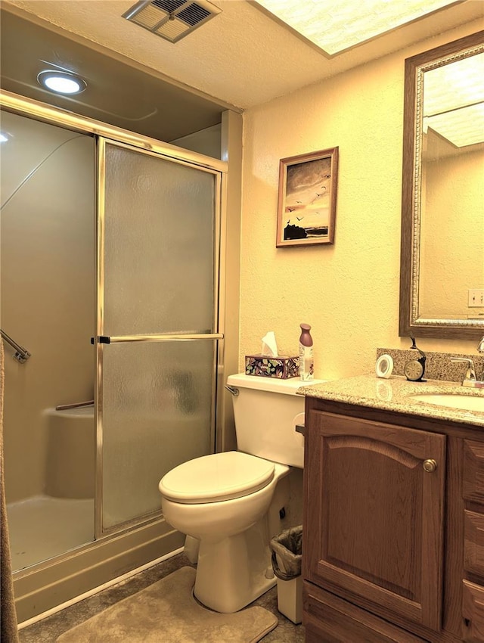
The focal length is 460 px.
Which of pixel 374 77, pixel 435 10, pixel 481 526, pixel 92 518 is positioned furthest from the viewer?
pixel 92 518

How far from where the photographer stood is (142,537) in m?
2.05

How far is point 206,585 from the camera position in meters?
1.77

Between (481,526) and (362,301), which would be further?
(362,301)

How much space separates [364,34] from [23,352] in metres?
2.29

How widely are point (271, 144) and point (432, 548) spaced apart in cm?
188

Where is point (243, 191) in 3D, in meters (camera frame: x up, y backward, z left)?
(0.69, -2.43, -0.01)

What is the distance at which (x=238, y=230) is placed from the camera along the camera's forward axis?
243 cm

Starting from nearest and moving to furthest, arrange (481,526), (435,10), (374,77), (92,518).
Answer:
(481,526)
(435,10)
(374,77)
(92,518)

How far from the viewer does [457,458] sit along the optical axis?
1.14 metres

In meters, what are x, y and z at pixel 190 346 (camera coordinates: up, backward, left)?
(-0.12, -2.26, 0.26)

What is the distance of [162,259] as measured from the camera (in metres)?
2.14

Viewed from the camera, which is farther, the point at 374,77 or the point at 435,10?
the point at 374,77

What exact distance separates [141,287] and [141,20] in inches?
40.2

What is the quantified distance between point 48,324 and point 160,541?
1398mm

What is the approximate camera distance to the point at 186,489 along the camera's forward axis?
5.35 ft

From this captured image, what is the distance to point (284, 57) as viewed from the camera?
1.88 metres

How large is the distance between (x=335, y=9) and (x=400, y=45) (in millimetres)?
333

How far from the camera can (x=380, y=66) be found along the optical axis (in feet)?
6.11

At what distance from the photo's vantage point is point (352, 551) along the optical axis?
4.39 feet

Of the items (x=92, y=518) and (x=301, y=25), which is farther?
(x=92, y=518)

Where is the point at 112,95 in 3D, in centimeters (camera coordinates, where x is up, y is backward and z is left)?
(107, -217, 62)

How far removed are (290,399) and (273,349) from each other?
0.31m
